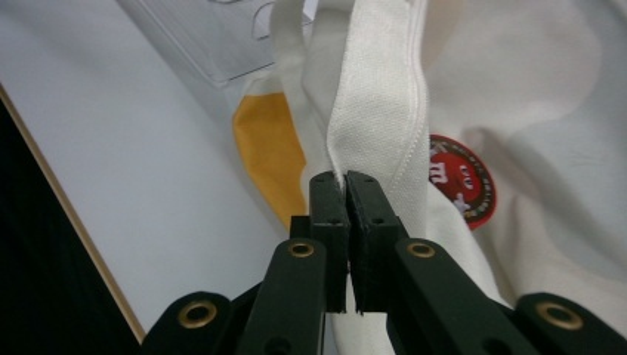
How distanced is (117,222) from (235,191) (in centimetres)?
7.6

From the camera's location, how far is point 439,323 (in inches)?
2.01

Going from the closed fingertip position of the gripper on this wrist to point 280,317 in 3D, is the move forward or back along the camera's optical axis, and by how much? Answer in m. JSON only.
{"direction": "back", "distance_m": 0.060}

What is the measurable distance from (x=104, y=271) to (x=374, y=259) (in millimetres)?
180

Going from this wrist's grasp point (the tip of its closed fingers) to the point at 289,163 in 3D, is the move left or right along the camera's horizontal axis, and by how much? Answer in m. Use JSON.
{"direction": "left", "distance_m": 0.026}

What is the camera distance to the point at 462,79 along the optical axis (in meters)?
0.214

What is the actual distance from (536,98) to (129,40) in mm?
312

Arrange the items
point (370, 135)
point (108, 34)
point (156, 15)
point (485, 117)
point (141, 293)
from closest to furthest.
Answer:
point (370, 135), point (141, 293), point (485, 117), point (108, 34), point (156, 15)

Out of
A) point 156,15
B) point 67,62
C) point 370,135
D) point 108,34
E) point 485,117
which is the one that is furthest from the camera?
point 156,15

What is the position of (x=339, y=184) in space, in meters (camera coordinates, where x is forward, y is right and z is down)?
(0.105, 0.009, 0.002)

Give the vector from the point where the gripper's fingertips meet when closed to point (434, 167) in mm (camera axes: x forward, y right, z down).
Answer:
(78, 63, -12)

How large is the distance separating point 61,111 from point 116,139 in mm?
44

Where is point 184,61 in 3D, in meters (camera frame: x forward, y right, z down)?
(0.279, -0.112, -0.101)

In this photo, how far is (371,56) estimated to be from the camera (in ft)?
0.357

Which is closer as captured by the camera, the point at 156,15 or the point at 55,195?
the point at 55,195

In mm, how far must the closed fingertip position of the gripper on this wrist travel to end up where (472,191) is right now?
114

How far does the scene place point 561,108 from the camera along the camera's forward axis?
18.6 cm

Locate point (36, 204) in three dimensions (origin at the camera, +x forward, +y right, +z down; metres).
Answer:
(0.198, -0.172, 0.017)

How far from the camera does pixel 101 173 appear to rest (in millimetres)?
213

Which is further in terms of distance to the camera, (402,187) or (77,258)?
(77,258)

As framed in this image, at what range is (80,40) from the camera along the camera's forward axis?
261 mm

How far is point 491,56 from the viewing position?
7.92 inches

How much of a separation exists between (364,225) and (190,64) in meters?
0.259

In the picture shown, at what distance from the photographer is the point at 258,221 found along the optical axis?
8.86 inches

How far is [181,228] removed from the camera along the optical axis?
8.24 inches

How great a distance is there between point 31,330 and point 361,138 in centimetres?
20.5

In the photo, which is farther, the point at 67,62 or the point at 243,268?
the point at 67,62
